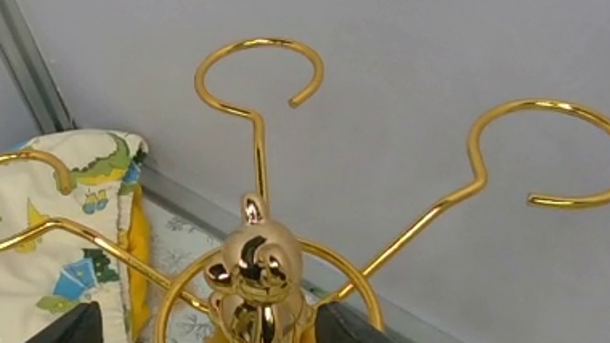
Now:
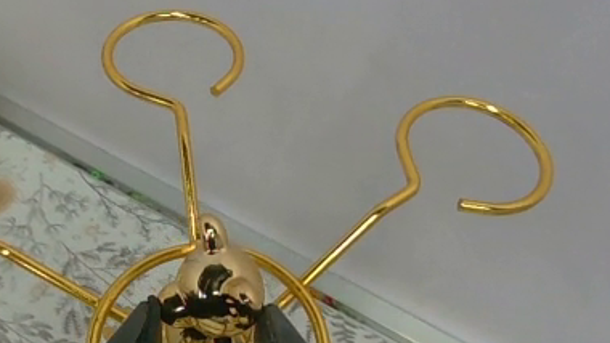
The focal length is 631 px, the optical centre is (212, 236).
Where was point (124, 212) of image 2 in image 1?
hidden
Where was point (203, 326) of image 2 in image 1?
moved
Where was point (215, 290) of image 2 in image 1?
moved
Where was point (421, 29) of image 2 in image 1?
out of view
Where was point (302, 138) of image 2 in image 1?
[521, 247]
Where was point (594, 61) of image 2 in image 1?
out of view
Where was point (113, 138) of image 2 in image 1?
hidden
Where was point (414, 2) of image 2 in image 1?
out of view
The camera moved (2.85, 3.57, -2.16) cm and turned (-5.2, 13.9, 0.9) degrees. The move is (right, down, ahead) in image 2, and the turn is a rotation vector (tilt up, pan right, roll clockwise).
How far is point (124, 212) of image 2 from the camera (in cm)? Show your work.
Same point in image 1: hidden, so can't triangulate
Depth ≈ 54.6 cm
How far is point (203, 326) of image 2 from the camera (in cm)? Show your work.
Same point in image 1: it moved, so can't triangulate
Depth ≈ 14.4 cm
